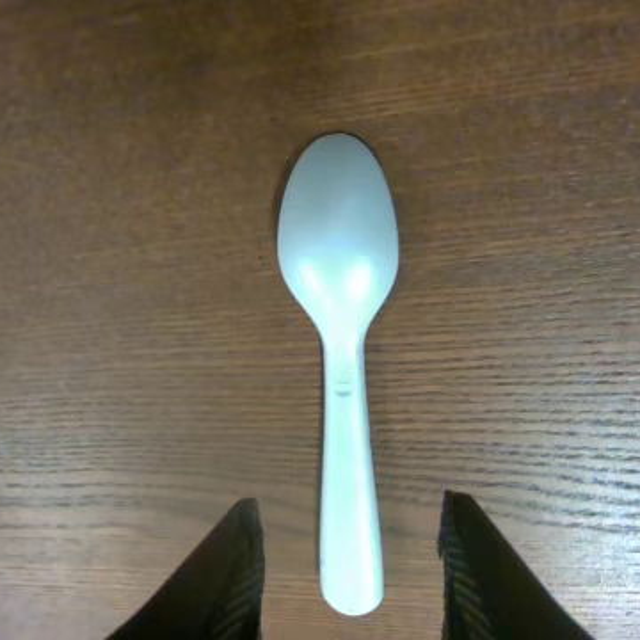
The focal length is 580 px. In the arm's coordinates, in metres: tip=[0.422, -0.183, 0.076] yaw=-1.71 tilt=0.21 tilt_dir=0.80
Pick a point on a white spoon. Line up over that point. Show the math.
White spoon: at (338, 251)
Going straight down, the gripper lands at: (384, 350)
Gap right in the picture ≈ -0.012 m
Gap up in the picture ≈ 0.032 m
Picture right, in the arm's axes = (cos(yaw), sin(yaw)) = (cos(-1.71), sin(-1.71)) = (-0.139, -0.990)
Picture up, in the arm's axes = (-sin(yaw), cos(yaw)) = (0.990, -0.139)
Move = gap right * picture right + gap up * picture up = -0.012 * (-0.139, -0.990) + 0.032 * (0.990, -0.139) = (0.033, 0.007) m
Goal = tip + move = (0.422, -0.183) + (0.033, 0.007) = (0.455, -0.176) m
Distance to move = sqrt(0.033^2 + 0.007^2) = 0.034 m
Lined up before the move (within 0.02 m)? 0.034 >= 0.02, so no
